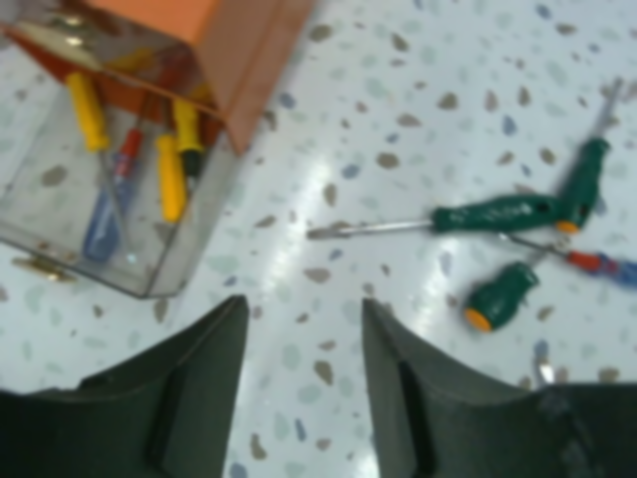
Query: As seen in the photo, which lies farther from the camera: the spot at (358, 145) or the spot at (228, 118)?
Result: The more distant is the spot at (358, 145).
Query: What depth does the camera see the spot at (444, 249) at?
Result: Roughly 31.6 centimeters.
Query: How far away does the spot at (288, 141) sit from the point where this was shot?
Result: Maybe 32.3 centimeters.
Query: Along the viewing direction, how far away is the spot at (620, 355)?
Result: The depth is 30.9 centimeters.
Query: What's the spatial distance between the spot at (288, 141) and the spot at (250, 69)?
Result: That's roughly 7.8 centimeters.
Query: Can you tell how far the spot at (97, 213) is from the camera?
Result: 28.2 centimeters or so.
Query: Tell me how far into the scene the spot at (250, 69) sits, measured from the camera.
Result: Somewhere near 25.4 centimeters.
